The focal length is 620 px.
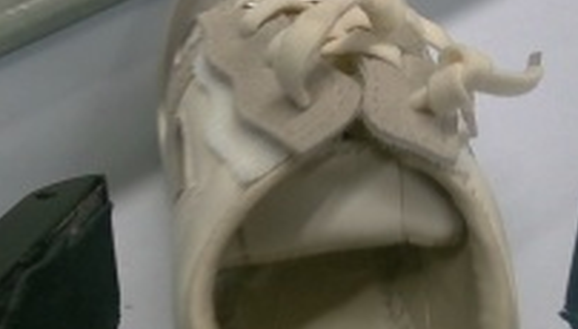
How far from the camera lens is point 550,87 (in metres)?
0.203

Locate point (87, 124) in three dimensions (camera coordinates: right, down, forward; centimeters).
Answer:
(-5.9, -1.1, 18.4)

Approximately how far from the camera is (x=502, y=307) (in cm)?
10.5

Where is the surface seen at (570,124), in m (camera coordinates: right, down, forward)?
(0.090, -0.013, 0.197)

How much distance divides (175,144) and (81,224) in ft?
0.160

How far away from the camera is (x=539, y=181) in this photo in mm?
186

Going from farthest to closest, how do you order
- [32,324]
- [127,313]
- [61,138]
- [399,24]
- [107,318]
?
[61,138] → [127,313] → [399,24] → [107,318] → [32,324]

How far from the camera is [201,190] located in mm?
116

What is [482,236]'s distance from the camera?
11.0 centimetres

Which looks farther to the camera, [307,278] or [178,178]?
[307,278]

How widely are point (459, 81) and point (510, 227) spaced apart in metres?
0.087

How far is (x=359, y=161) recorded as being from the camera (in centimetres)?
12.2

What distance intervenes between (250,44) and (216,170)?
30 millimetres

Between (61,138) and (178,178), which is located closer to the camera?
(178,178)

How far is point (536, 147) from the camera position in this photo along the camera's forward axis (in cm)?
19.2

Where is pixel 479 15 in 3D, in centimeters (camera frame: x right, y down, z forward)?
(6.5, -5.0, 21.5)

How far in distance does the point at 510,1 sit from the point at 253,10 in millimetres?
121

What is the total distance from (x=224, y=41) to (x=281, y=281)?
64 millimetres

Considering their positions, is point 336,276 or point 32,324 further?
point 336,276

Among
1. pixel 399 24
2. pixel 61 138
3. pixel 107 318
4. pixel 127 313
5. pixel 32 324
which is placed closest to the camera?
pixel 32 324

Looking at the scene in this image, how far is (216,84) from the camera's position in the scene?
5.15 inches

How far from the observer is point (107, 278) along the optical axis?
0.101m

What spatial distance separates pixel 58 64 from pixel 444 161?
13.3 cm
